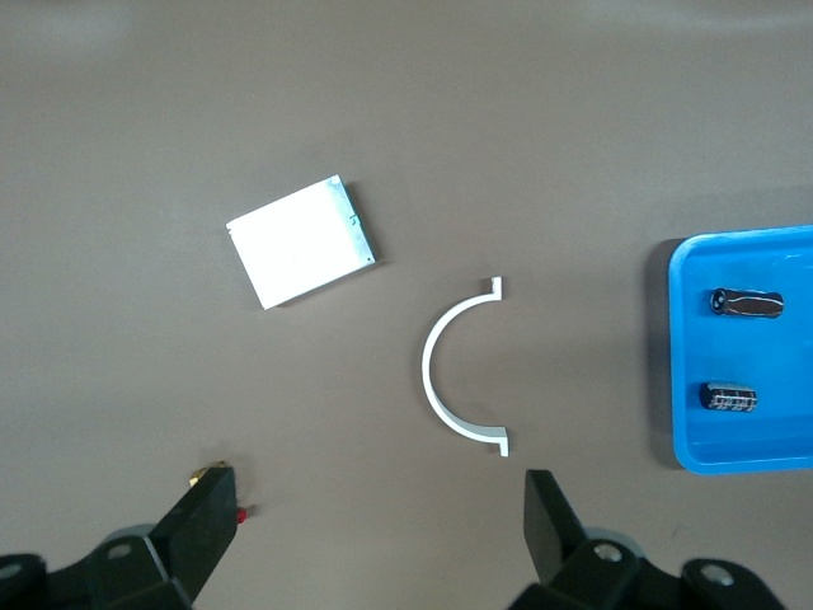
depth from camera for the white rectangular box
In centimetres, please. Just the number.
51.4

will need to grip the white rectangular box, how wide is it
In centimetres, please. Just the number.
12.9

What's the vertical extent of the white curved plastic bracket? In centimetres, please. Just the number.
2.5

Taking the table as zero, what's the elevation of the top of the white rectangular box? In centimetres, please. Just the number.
3.9

